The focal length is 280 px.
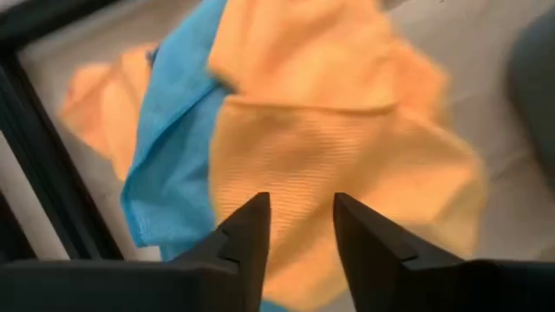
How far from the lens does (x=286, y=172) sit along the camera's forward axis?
140 mm

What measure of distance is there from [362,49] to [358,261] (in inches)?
4.72

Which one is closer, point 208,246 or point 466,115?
point 208,246

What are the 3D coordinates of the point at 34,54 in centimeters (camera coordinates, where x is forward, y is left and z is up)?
(20.6, 18.1, 7.7)

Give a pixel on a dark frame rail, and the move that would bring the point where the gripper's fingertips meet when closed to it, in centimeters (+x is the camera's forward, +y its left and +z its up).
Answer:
(52, 174), offset (8.9, 17.2, 0.7)

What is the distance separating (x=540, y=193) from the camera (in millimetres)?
219

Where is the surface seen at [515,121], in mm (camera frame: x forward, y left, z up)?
(219, -186, 29)

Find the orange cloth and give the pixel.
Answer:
[347, 156]

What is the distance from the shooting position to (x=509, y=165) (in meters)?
0.219

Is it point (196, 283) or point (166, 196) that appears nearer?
point (196, 283)

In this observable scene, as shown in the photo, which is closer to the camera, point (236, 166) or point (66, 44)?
point (236, 166)

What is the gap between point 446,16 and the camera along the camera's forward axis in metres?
0.217

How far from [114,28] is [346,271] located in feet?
0.751

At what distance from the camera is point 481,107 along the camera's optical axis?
0.218 m

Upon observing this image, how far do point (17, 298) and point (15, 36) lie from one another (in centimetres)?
24.8

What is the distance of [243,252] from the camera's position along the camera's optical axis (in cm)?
6.3

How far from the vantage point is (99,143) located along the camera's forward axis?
0.200 m

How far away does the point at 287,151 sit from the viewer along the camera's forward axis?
13.8 centimetres

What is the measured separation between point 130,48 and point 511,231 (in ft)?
1.070
